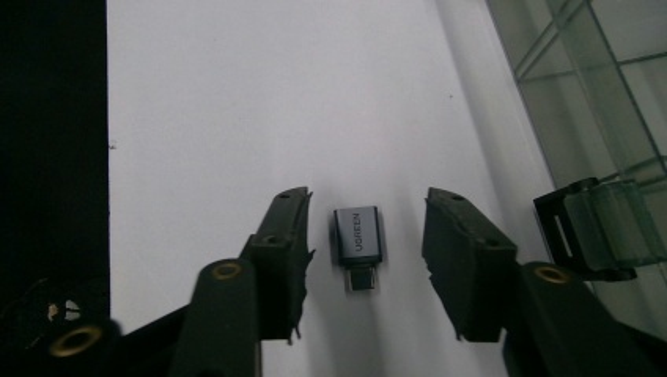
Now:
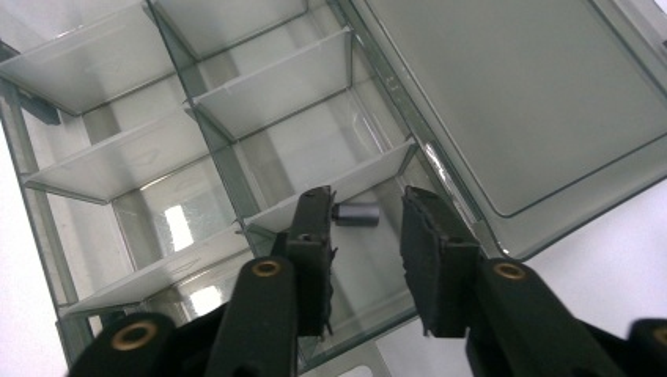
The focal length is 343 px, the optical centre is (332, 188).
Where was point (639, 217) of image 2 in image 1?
out of view
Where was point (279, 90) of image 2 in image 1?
out of view
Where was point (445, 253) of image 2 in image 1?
on the gripper
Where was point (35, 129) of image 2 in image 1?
out of view
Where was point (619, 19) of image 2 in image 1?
out of view
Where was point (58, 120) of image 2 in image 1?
out of view
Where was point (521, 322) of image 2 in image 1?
on the gripper
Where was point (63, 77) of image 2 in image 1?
out of view
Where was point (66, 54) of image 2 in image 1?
out of view
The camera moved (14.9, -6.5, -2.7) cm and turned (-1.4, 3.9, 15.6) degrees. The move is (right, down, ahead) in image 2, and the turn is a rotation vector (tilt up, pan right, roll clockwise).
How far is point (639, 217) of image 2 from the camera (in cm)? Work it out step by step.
In image 1: out of view, so can't triangulate
Depth ≈ 14.7 cm
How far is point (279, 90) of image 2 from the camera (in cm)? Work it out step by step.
In image 1: out of view, so can't triangulate
Depth ≈ 13.8 cm
